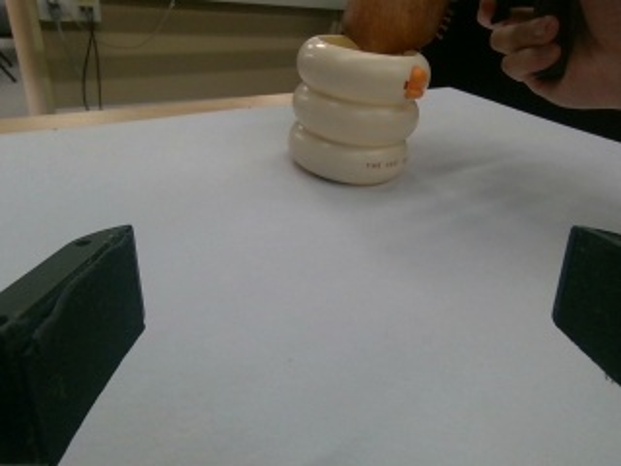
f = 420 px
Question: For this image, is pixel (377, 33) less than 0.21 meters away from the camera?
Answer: nope

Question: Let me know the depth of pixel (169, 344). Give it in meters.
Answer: It's about 0.186 meters away.

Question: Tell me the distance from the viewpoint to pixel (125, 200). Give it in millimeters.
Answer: About 284 millimeters from the camera.

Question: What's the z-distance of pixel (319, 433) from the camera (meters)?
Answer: That's 0.159 meters.

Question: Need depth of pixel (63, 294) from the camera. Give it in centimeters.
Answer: I'd say 6.4 centimeters.

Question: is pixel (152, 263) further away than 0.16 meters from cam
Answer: yep

